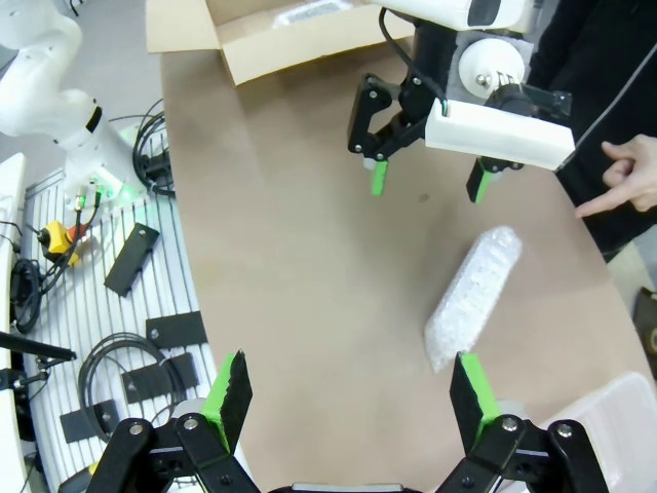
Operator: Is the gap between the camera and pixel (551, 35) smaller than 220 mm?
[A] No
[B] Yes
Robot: [A] No
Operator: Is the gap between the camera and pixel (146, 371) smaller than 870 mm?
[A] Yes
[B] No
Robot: [A] Yes
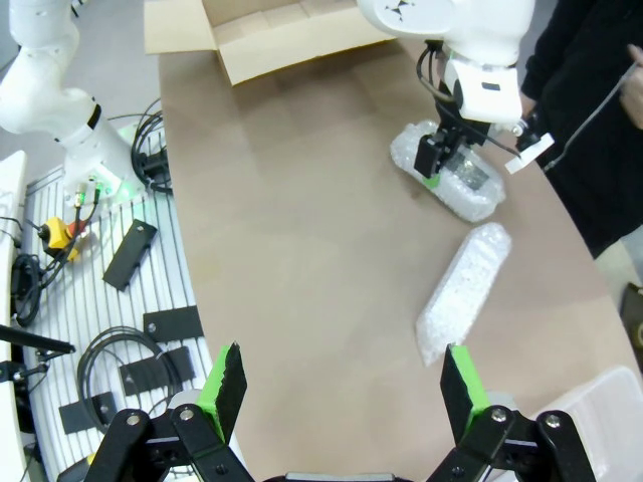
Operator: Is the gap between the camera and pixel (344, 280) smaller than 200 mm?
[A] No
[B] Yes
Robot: [A] No
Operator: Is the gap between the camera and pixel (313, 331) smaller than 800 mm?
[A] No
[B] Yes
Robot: [B] Yes
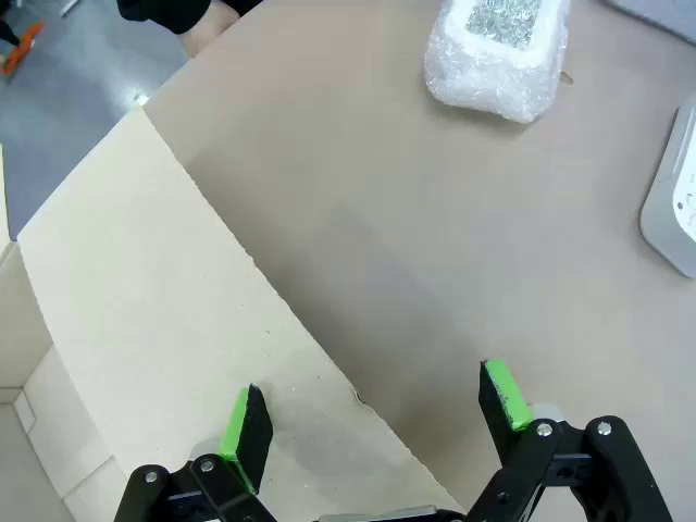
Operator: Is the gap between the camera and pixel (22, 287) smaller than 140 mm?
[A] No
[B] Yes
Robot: [A] No
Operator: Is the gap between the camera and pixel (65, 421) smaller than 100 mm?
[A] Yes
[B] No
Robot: [B] No
